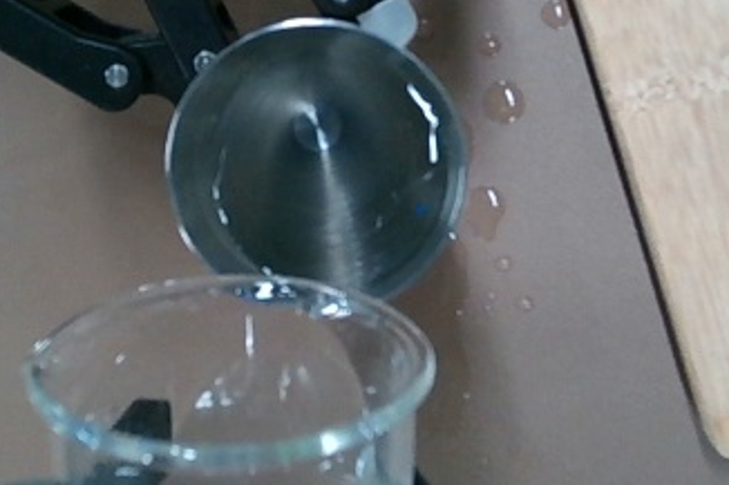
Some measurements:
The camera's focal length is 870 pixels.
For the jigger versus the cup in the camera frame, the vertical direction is up.
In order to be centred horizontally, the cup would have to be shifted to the right.
